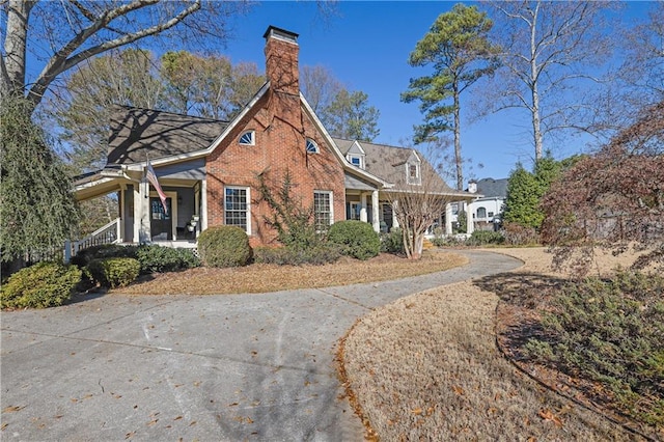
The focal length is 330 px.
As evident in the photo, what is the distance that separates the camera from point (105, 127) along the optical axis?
21812 millimetres

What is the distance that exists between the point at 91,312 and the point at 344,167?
1142cm

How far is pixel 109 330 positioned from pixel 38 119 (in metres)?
5.30

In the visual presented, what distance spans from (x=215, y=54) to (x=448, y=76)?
69.4 feet

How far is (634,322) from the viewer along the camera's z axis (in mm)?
3043

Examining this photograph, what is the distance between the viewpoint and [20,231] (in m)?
6.22

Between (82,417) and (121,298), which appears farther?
(121,298)

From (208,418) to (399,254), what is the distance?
1220 centimetres

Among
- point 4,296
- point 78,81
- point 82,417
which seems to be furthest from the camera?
point 78,81

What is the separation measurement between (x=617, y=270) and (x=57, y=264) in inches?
391

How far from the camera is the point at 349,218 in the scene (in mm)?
19656

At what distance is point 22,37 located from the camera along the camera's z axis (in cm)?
898

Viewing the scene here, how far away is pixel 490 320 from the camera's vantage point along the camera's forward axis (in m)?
4.92

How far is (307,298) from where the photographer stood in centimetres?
683

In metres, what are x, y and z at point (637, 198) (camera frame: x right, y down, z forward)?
(3.52, -0.26, 3.80)

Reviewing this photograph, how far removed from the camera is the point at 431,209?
41.4 feet

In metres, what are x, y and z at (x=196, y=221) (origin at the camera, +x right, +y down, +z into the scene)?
(-5.72, 0.02, 13.96)

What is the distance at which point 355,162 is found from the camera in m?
21.0

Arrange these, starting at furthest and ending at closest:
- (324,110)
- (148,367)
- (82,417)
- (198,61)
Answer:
1. (324,110)
2. (198,61)
3. (148,367)
4. (82,417)

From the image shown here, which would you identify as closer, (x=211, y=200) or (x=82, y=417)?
(x=82, y=417)

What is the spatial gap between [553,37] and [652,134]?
23.2 meters

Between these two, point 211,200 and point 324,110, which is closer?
point 211,200

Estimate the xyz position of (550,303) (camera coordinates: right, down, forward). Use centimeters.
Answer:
(334, 126, 505)
